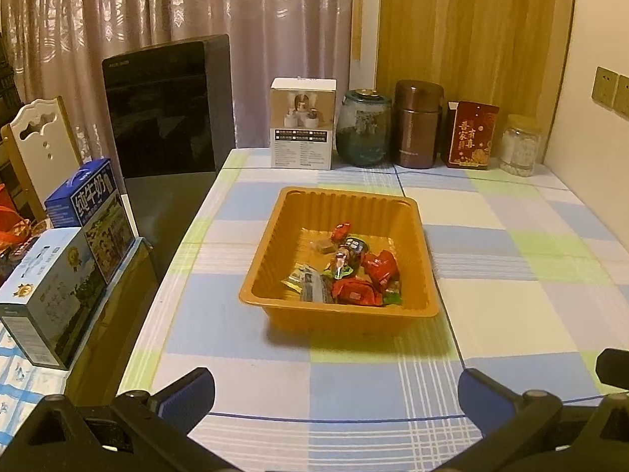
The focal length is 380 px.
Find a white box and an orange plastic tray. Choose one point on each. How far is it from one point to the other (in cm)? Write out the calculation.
White box: pixel (300, 104), depth ≈ 69.1 cm
Orange plastic tray: pixel (306, 215), depth ≈ 58.9 cm
Difference in the image plane ≈ 24.9 cm
Depth difference = 69.1 - 58.9 = 10.2 cm
Total distance = √(difference in the image plane² + depth difference²) = √(24.9² + 10.2²) = 26.9 cm
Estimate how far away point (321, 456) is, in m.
0.32
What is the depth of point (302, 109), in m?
0.70
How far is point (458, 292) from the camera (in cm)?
50.3
